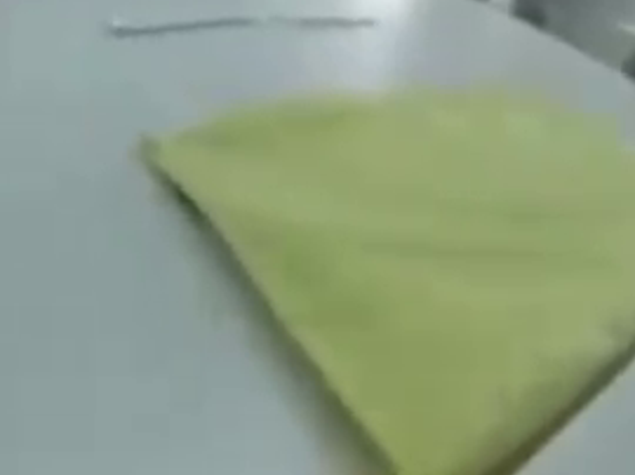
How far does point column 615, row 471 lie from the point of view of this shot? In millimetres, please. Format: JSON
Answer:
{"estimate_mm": 135}
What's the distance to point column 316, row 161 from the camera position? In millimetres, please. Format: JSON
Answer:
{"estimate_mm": 254}
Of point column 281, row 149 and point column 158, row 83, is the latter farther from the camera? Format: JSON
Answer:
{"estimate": true}
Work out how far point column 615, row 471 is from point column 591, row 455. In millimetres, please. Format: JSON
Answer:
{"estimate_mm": 11}
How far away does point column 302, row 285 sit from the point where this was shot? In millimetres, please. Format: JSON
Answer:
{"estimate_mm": 181}
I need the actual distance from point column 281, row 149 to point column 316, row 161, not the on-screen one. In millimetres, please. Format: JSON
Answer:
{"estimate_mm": 20}
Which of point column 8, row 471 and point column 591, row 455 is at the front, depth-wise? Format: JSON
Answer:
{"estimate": "point column 8, row 471"}
